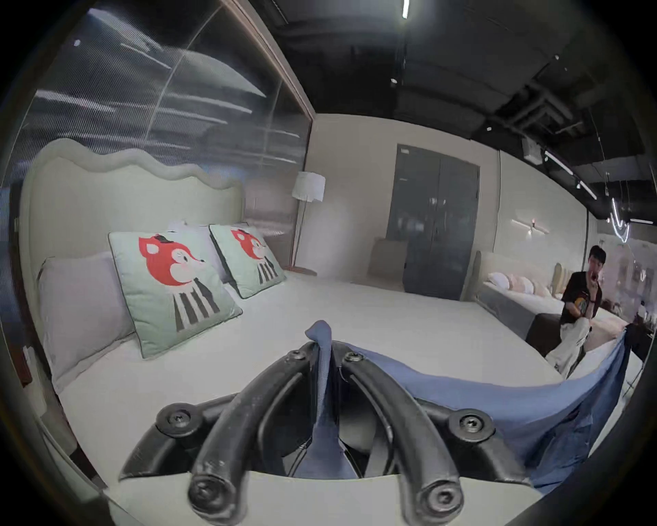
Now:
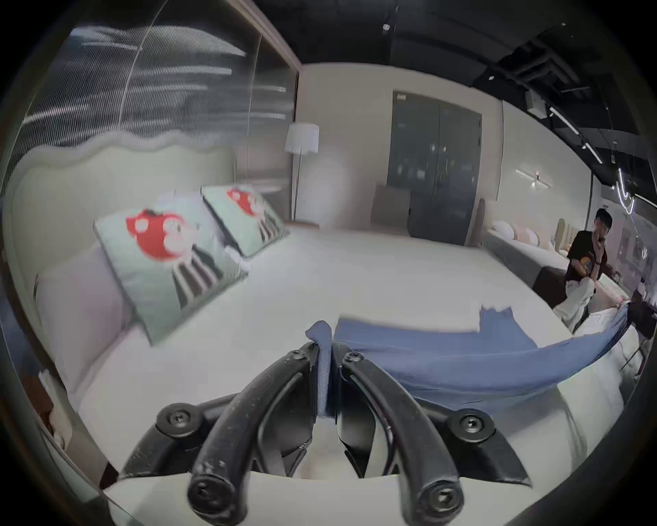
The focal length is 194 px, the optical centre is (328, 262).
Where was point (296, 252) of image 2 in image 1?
[291, 298]
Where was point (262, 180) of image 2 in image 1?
[268, 223]
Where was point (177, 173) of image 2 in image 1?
[189, 205]
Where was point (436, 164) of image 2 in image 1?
[435, 217]
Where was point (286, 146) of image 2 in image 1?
[294, 192]
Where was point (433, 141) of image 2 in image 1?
[433, 194]
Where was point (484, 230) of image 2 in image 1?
[480, 283]
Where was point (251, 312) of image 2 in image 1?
[241, 347]
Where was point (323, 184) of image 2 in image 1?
[325, 232]
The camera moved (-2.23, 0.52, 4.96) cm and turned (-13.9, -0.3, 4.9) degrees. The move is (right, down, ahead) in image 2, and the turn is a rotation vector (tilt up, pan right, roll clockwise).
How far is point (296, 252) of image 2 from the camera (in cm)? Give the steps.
In image 1: (291, 298)
Lens distortion: small
With the camera's turn undone = (291, 298) rotated by (13.9, 0.3, -4.9) degrees = (294, 253)
Shift in x = 294 − 296 = -2 px, too small to triangulate
Depth ≈ 90.7 cm
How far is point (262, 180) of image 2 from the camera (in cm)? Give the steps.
In image 1: (268, 223)
Lens distortion: too large to triangulate
Depth ≈ 175.8 cm
